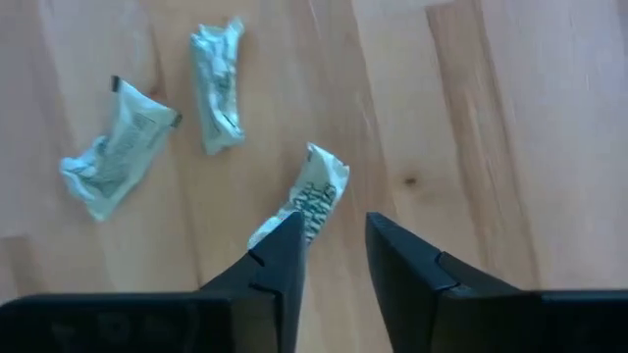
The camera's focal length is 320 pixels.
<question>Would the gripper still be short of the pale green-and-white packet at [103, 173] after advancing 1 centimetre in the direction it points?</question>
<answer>Yes.</answer>
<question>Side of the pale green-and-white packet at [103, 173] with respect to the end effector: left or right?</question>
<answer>Left.</answer>
